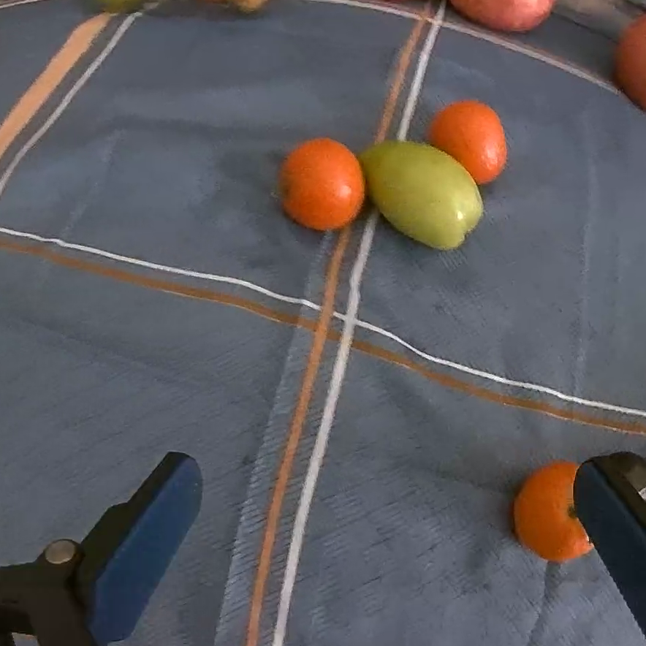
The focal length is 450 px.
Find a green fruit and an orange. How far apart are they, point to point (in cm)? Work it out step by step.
Green fruit: at (419, 187), depth ~ 16.5 cm
Orange: at (321, 180), depth ~ 16.2 cm
Offset across the image ~ 3.7 cm
Depth offset = 16.5 - 16.2 = 0.3 cm
Straight-line distance = sqrt(offset across the image**2 + depth offset**2) = sqrt(3.7**2 + 0.3**2) = 3.7 cm
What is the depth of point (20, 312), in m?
0.151
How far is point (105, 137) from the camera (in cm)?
18.6
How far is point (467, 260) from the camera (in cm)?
19.0
